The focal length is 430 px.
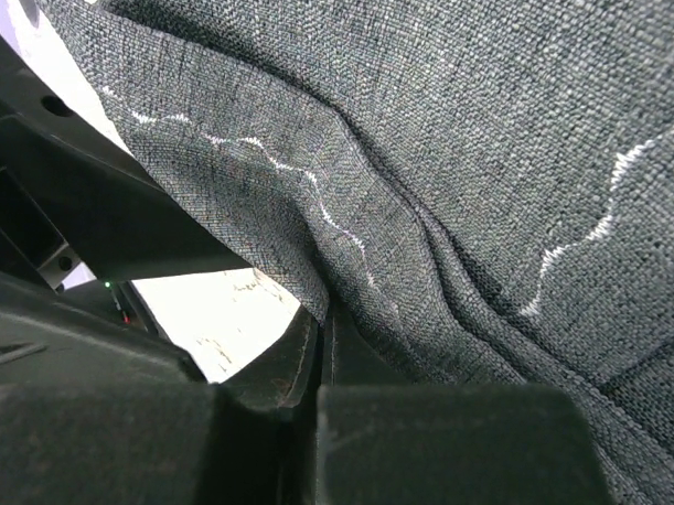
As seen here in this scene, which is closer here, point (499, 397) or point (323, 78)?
point (499, 397)

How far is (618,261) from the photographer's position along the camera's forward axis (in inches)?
2.88

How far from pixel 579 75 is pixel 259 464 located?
0.246 feet

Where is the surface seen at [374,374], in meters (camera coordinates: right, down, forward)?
(0.007, 0.023, 0.083)

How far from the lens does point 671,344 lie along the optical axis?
72 millimetres

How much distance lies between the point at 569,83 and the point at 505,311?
0.159ft

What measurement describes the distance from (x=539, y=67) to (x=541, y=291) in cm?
4.3

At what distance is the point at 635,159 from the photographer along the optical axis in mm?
67

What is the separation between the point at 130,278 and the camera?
16.1 centimetres

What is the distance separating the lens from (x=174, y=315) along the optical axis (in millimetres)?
374

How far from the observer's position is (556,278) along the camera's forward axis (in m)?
0.083

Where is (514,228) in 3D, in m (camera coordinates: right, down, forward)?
(0.037, -0.005, 0.088)

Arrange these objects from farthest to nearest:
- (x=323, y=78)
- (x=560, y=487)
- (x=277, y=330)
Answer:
(x=277, y=330) → (x=323, y=78) → (x=560, y=487)

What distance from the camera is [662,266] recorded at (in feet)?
0.225

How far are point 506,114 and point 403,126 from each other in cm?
2.5

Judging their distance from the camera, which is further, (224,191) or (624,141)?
(224,191)

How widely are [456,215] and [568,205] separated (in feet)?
0.085

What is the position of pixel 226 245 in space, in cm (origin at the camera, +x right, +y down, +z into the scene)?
(-3.6, -0.2, 14.1)

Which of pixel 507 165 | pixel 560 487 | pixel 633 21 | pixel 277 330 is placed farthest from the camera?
pixel 277 330

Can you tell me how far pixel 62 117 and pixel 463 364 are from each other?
13.9 cm

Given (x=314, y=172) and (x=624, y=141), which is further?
(x=314, y=172)

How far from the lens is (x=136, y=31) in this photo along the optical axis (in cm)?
10.1

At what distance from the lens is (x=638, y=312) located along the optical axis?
7.3 centimetres
